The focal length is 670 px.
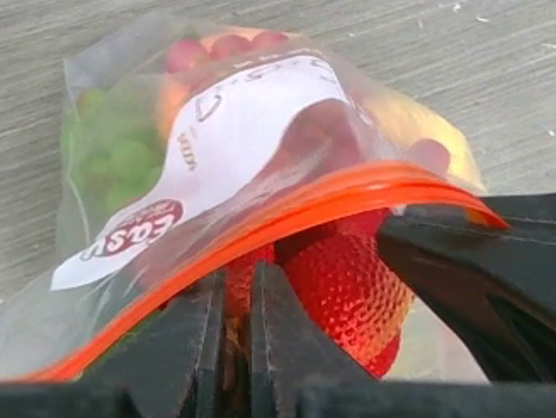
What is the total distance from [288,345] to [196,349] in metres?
0.013

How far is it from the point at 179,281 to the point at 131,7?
0.264m

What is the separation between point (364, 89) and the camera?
1.221 feet

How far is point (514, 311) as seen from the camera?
120 millimetres

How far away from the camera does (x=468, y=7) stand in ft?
1.311

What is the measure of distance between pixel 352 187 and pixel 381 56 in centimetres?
27.0

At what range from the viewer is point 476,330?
0.453ft

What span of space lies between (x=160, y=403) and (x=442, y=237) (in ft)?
0.248

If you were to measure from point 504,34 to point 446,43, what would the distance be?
0.039 metres

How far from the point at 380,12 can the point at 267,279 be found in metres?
0.291

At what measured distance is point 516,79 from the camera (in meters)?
0.408

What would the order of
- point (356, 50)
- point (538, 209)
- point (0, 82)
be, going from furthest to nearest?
point (356, 50), point (0, 82), point (538, 209)

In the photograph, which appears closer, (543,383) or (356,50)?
(543,383)

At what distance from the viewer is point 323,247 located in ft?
0.566

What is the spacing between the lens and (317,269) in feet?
0.561

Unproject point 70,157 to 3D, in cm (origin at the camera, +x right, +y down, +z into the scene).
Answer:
(-10.7, -2.7, 33.7)

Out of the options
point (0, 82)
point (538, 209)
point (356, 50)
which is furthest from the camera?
point (356, 50)

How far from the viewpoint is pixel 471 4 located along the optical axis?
40.0 cm

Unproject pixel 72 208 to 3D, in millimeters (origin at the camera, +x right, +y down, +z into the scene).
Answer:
(-105, -1, 336)

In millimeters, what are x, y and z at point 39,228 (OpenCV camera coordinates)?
(-124, 10, 340)

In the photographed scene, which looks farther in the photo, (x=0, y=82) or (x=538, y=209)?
(x=0, y=82)

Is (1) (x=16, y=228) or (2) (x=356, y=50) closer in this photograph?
(1) (x=16, y=228)

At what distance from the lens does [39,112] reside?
33.9 centimetres
